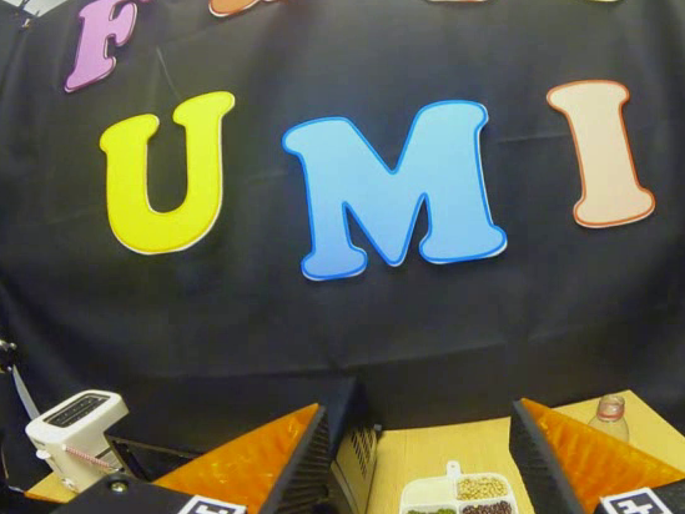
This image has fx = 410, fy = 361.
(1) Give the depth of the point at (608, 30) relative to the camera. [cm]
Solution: Looks like 50.0 cm.
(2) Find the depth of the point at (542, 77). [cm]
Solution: That's 54.0 cm.
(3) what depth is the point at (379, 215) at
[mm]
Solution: That's 613 mm.
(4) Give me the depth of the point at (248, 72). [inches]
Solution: 24.7 in or so.
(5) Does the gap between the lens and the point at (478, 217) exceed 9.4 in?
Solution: Yes
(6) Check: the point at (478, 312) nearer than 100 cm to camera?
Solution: Yes
